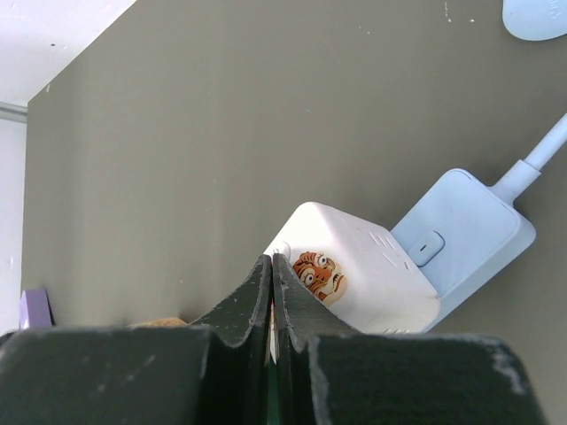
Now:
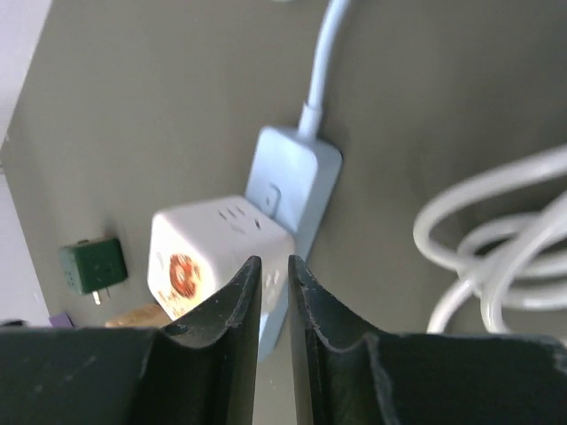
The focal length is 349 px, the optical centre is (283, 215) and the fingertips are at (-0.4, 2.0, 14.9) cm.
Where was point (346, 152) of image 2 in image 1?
[544, 230]
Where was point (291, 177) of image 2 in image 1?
[470, 232]
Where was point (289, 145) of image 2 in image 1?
[483, 197]
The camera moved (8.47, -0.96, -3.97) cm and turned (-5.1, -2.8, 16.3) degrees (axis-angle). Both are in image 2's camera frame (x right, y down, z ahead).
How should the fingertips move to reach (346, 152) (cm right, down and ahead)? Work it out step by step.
Match in image 1: (544, 230)
Lens distortion: small
Corrected for the turn = (544, 230) rotated by (5.1, 2.8, -16.3) degrees = (563, 119)
Parallax in x = 563 − 346 = 217 px
Pixels from centre = 563 − 283 = 280 px
Depth = (focal length × move right − pixels from centre × move ahead) / parallax = (349 × 8.47 − 280 × (-3.97)) / 217 = (2956.03 − (-1111.6)) / 217 = 4067.63 / 217 = 18.7 cm
Right of the camera = (x − centre x) × depth / focal length = (346 − 283) × 18.7 / 349 = 3.4 cm
Down from the camera = (y − centre y) × depth / focal length = (152 − 215) × 18.7 / 349 = -3.4 cm
From the fingertips = (right, down, depth) − fingertips = (3.4, -3.4, 18.7) − (-0.4, 2.0, 14.9) = (3.8, -5.4, 3.8) cm
If I closed now, would that point be between the fingertips? no
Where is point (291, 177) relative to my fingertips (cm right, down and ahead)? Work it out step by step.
Match in image 1: (470, 232)
Lens distortion: small
Corrected for the turn = (470, 232) rotated by (5.1, 2.8, -16.3) degrees = (486, 144)
Parallax in x = 486 − 291 = 195 px
Pixels from centre = 486 − 283 = 203 px
Depth = (focal length × move right − pixels from centre × move ahead) / parallax = (349 × 8.47 − 203 × (-3.97)) / 195 = (2956.03 − (-805.91)) / 195 = 3761.94 / 195 = 19.3 cm
Right of the camera = (x − centre x) × depth / focal length = (291 − 283) × 19.3 / 349 = 0.4 cm
Down from the camera = (y − centre y) × depth / focal length = (177 − 215) × 19.3 / 349 = -2.1 cm
From the fingertips = (right, down, depth) − fingertips = (0.4, -2.1, 19.3) − (-0.4, 2.0, 14.9) = (0.8, -4.1, 4.4) cm
If I closed now, would that point be between the fingertips? no
